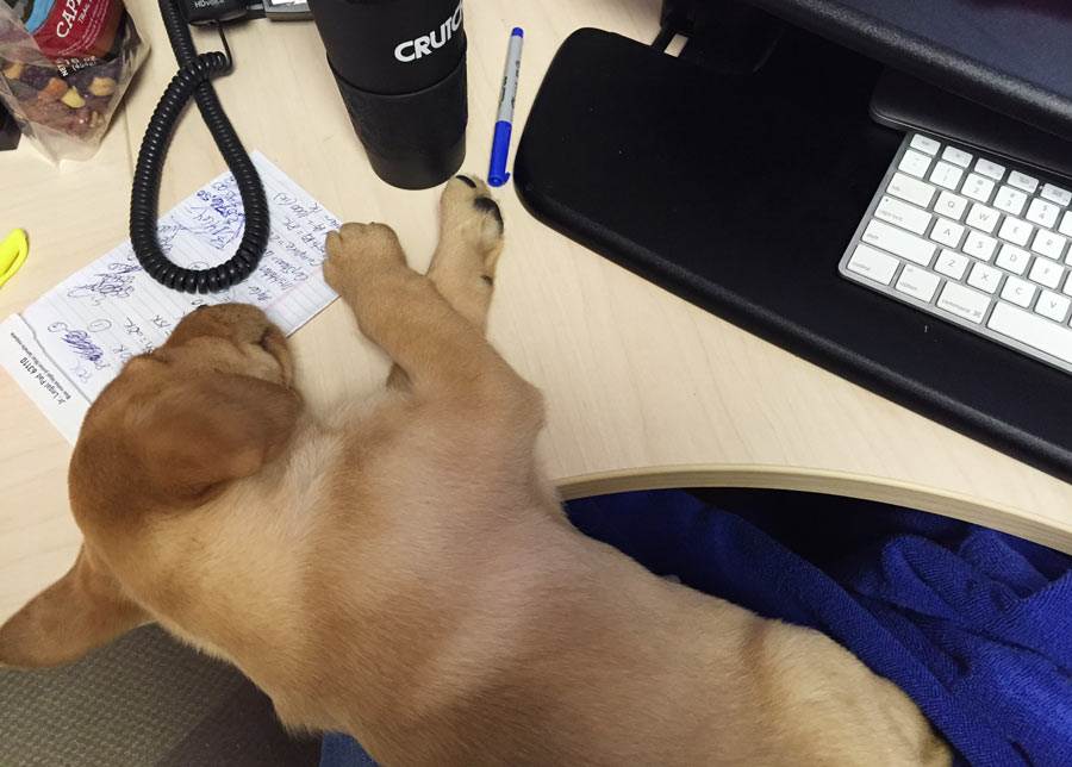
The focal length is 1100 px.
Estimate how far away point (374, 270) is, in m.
0.70
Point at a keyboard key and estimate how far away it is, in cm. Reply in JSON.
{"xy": [899, 243], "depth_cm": 67.4}
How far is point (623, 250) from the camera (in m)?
0.70
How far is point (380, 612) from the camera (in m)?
0.66
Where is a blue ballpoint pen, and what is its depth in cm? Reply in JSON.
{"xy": [505, 111], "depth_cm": 75.3}
